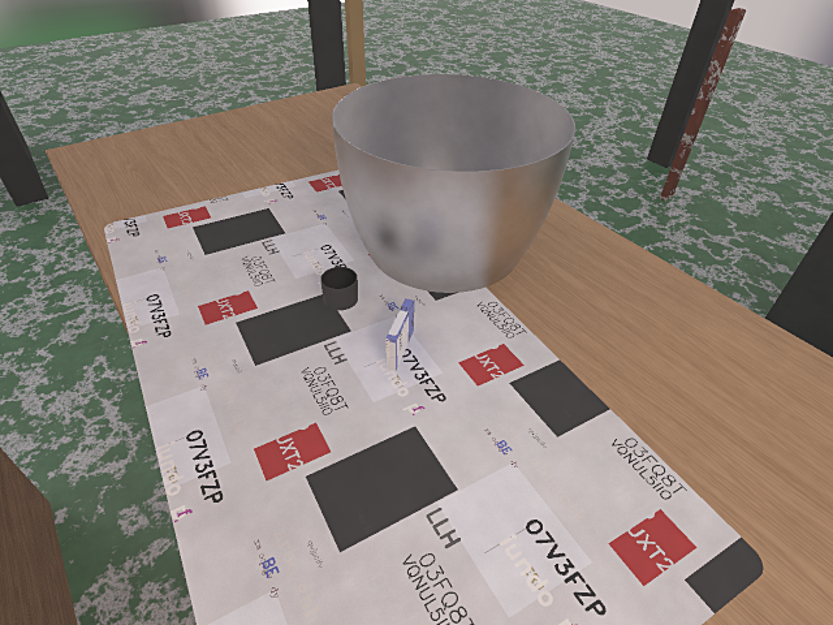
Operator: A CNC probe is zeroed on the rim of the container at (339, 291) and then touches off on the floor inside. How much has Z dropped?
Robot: Roughly 1.0 in.
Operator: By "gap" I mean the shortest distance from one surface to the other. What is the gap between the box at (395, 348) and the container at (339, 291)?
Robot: Roughly 2.5 in.
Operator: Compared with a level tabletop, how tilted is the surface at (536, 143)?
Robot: Roughly 84 degrees.
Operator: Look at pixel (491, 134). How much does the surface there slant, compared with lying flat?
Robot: Roughly 83 degrees.
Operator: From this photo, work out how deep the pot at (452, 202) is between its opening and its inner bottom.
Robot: Roughly 6.2 in.
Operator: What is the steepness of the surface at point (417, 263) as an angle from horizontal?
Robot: Roughly 74 degrees.
